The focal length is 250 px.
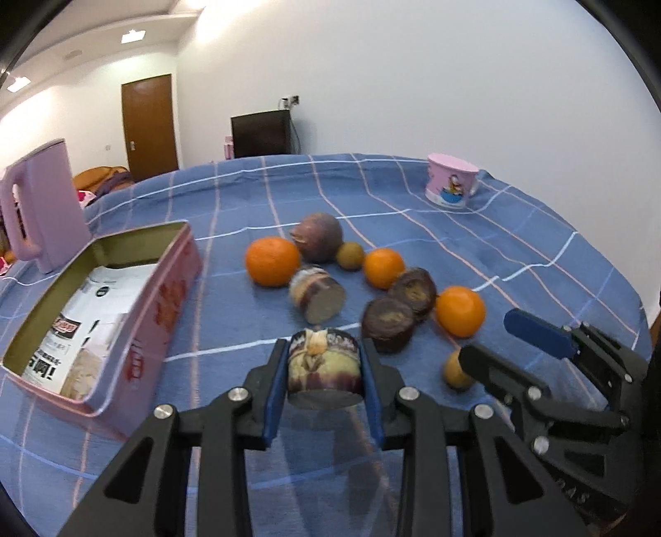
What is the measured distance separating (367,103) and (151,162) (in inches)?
148.43

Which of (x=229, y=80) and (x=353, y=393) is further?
(x=229, y=80)

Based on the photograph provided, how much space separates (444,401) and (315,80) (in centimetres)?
173.7

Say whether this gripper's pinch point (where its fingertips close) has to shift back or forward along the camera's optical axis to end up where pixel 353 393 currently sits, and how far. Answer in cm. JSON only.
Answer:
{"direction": "back", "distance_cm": 4.0}

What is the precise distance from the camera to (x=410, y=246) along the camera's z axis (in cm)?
26.2

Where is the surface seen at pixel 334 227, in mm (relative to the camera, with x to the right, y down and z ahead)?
(10, -50, 226)

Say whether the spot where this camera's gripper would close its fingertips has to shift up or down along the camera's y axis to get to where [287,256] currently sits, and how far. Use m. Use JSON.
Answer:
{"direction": "up", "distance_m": 0.056}

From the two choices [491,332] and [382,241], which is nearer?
[491,332]

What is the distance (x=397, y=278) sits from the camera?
0.18m

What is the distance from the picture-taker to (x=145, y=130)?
106.88 inches

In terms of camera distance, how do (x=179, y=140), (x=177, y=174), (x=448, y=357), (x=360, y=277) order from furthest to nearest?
(x=179, y=140) → (x=177, y=174) → (x=360, y=277) → (x=448, y=357)

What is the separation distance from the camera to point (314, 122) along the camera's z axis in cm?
140.2

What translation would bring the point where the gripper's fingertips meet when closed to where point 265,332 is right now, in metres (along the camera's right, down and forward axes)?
(-0.040, 0.000, 0.040)

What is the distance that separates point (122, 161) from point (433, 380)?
4542mm

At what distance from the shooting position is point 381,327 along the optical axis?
0.15 metres

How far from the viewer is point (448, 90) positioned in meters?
0.76

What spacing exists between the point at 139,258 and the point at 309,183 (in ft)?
0.99

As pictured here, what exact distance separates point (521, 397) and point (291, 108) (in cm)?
190.5

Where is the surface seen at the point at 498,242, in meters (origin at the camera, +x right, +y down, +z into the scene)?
(0.250, -0.057, 0.296)

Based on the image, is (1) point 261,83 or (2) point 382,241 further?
(1) point 261,83

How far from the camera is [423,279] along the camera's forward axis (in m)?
0.18

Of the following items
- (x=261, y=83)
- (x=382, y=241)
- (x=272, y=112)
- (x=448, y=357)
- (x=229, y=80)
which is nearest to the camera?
(x=448, y=357)

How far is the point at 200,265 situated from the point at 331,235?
0.441 ft

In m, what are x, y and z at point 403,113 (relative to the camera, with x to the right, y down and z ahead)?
(0.391, -0.825, 0.987)

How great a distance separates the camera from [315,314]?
0.560 feet

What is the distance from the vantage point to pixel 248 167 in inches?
15.98

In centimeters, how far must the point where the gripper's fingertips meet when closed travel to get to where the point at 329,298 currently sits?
4.7
